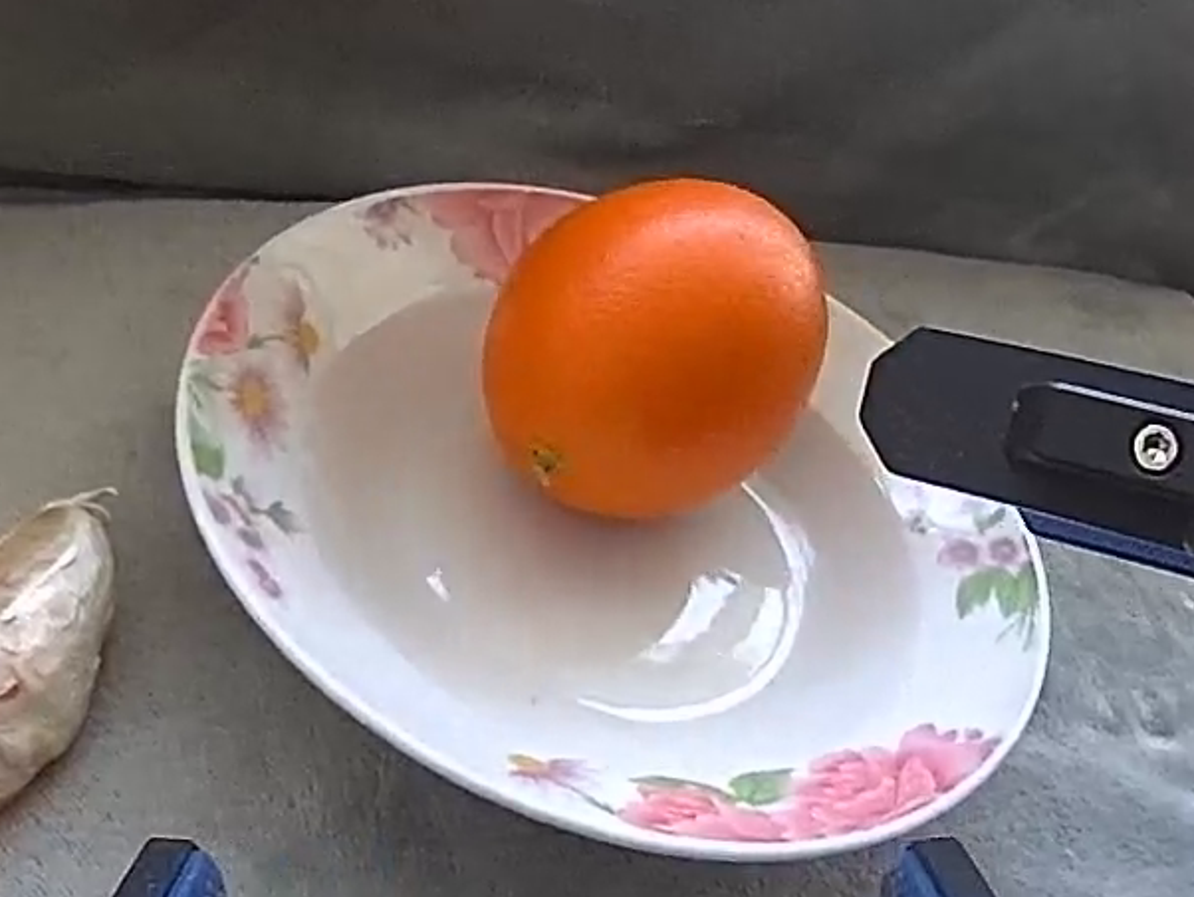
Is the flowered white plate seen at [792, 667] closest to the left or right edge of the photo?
right
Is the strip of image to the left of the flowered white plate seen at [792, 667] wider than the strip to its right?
yes
